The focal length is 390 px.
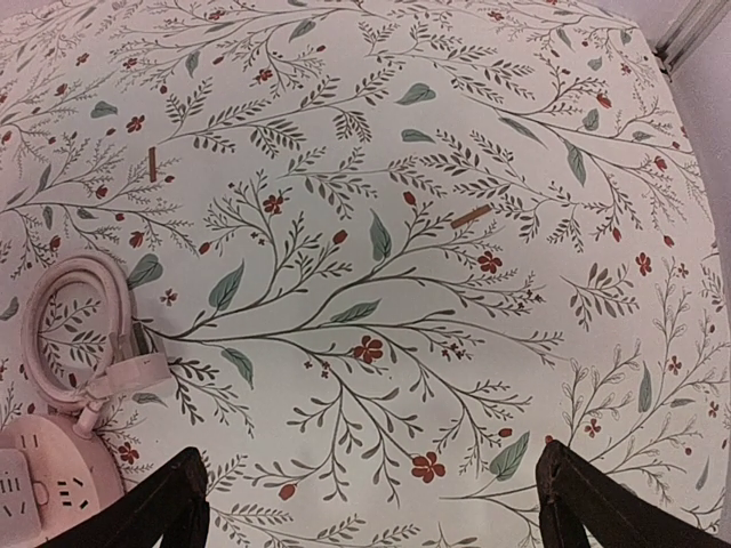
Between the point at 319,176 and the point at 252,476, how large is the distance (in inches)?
7.32

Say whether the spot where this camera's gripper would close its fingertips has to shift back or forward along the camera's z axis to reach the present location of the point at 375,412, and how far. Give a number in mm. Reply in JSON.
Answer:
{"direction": "forward", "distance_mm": 112}

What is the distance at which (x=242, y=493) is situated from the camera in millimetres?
189

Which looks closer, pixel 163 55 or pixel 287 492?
pixel 287 492

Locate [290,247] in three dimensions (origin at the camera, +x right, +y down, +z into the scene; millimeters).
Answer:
(-46, -15, 229)

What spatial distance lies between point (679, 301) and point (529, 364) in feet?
0.475

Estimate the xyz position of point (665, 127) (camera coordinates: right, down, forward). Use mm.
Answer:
(283, -137, 277)

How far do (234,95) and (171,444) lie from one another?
243mm

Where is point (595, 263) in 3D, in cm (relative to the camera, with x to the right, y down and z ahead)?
(15.6, -0.6, 23.5)

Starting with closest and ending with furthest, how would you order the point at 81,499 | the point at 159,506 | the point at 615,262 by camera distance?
the point at 159,506, the point at 81,499, the point at 615,262

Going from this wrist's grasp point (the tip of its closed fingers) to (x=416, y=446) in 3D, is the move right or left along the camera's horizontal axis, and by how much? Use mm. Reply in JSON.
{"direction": "right", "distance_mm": 26}

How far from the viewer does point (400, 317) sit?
0.221 meters

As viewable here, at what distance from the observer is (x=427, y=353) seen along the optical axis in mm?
216

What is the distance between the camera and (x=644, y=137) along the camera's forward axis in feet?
0.887

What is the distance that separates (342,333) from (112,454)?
16.7 centimetres

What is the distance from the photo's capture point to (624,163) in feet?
0.852

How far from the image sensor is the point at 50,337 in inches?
8.09

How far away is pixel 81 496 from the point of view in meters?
0.157

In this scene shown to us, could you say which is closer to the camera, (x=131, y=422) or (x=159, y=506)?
(x=159, y=506)

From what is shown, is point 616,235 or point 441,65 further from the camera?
point 441,65

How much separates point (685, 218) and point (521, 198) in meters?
0.166

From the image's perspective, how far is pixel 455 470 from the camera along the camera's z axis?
198mm

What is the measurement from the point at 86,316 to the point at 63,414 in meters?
0.067

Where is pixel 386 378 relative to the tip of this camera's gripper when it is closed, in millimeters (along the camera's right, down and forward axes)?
(10, 6, 118)

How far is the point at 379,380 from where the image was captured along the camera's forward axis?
0.690 ft

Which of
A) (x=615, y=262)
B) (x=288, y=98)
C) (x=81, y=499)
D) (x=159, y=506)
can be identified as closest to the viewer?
(x=159, y=506)

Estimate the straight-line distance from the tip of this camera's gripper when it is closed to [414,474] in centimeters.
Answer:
12.2
